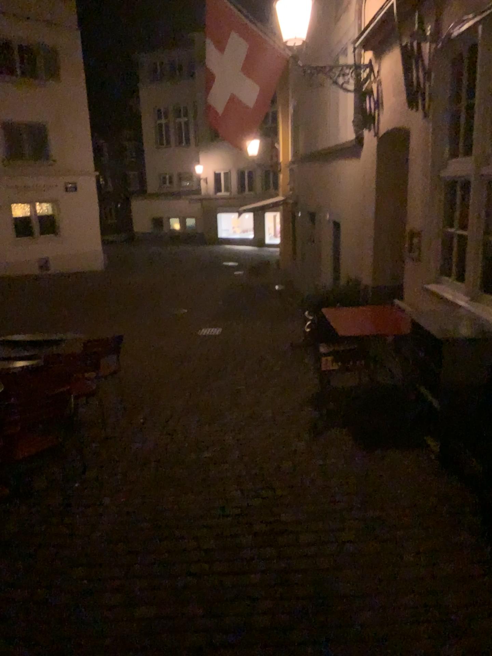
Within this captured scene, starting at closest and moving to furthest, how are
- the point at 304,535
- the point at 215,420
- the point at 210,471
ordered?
1. the point at 304,535
2. the point at 210,471
3. the point at 215,420

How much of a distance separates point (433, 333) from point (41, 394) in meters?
2.60

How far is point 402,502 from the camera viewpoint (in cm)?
317

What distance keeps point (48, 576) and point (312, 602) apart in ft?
4.07

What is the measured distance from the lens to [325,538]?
283cm

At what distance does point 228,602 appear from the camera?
2344 mm

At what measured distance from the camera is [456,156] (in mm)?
4352

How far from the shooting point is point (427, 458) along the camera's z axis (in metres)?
3.76

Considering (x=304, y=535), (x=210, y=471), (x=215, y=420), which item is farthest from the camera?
(x=215, y=420)

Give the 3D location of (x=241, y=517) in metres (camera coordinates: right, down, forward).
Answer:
(-0.02, 1.11, 3.09)

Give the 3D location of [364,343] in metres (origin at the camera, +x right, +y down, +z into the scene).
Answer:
(0.99, 0.19, 4.58)

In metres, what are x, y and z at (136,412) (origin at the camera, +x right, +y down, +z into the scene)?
(-0.97, 0.82, 4.88)

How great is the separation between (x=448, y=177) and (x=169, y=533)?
136 inches

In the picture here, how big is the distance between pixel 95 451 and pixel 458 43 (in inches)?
159

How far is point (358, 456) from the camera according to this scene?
3.88 metres

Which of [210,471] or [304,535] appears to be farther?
[210,471]

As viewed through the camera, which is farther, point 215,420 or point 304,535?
point 215,420

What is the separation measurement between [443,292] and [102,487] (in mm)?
3089

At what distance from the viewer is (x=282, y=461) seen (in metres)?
3.86

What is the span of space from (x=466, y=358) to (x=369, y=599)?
1.73m

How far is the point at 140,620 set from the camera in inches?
89.4

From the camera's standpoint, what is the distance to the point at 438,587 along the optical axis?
2.38m
